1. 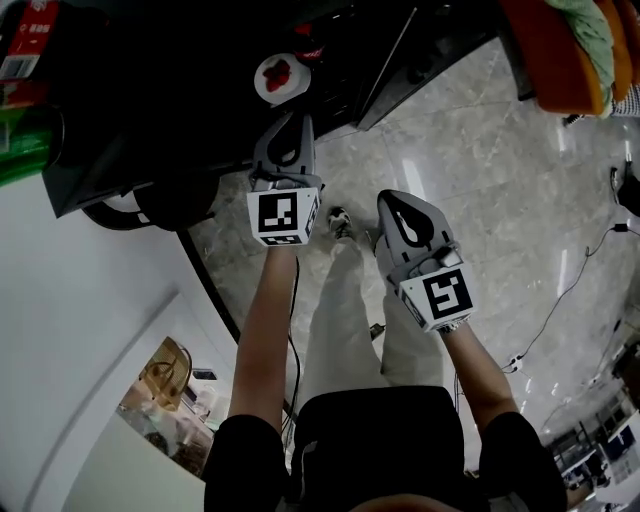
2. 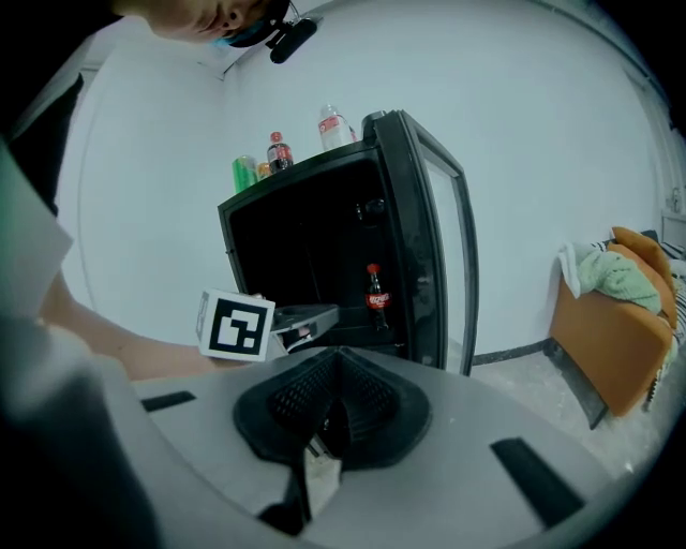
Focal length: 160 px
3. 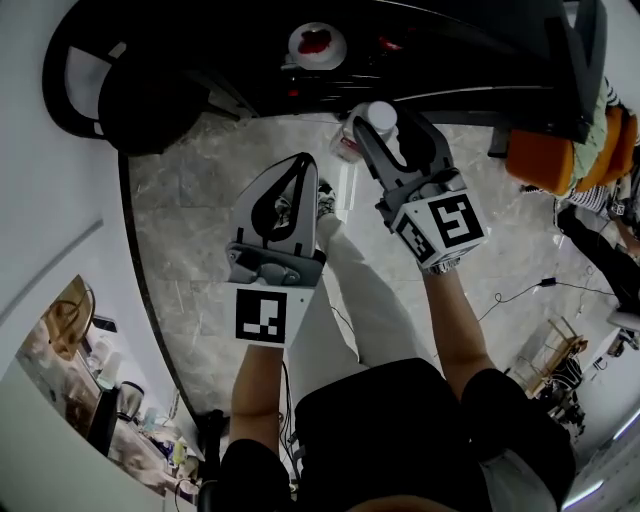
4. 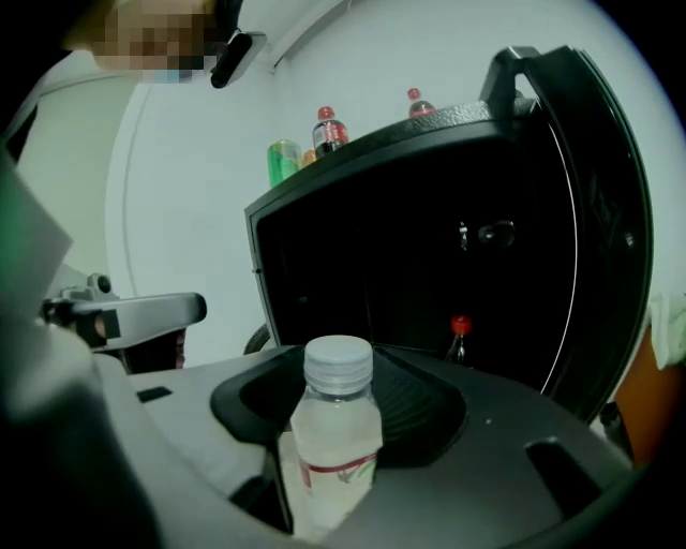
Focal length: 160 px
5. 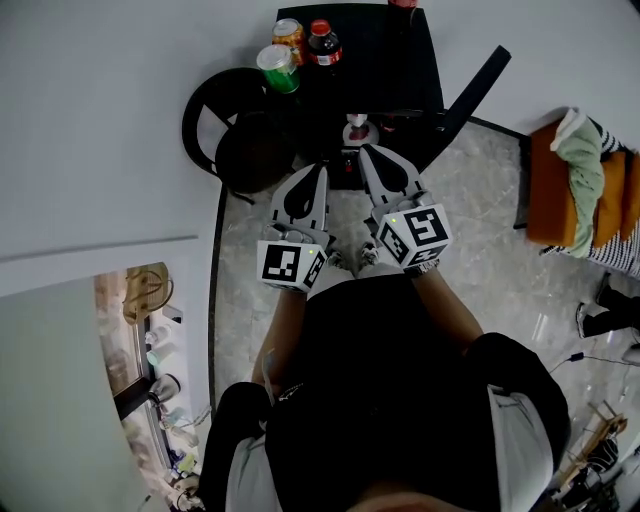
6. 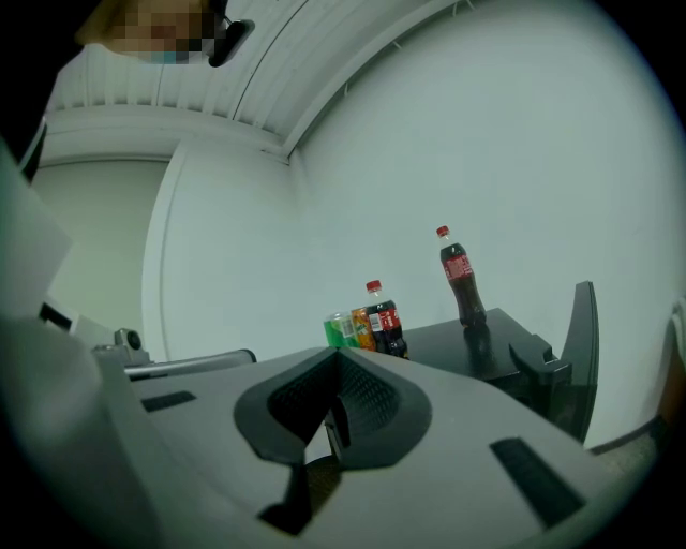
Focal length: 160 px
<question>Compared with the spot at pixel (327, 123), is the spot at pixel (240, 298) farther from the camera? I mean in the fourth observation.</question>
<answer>Yep</answer>
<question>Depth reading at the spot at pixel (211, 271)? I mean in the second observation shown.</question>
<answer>Approx. 76.5 centimetres</answer>
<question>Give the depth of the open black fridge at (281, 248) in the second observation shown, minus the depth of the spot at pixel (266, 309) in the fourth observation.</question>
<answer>19.3 centimetres</answer>
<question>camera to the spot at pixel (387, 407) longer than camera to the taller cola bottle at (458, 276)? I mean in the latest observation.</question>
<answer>Nope</answer>
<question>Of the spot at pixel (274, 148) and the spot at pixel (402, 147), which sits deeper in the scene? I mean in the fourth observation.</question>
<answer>The spot at pixel (274, 148)</answer>
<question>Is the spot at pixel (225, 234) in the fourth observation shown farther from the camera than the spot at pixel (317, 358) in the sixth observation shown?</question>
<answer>Yep</answer>
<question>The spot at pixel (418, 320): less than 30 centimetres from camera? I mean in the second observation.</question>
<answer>Yep</answer>
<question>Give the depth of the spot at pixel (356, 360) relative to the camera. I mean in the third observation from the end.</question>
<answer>Approx. 8.2 centimetres</answer>
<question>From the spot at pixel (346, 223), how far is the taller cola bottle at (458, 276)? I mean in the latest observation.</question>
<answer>Approx. 78.1 centimetres</answer>
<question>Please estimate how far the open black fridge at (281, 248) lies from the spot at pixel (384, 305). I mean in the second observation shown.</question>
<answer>Approx. 32.3 centimetres</answer>
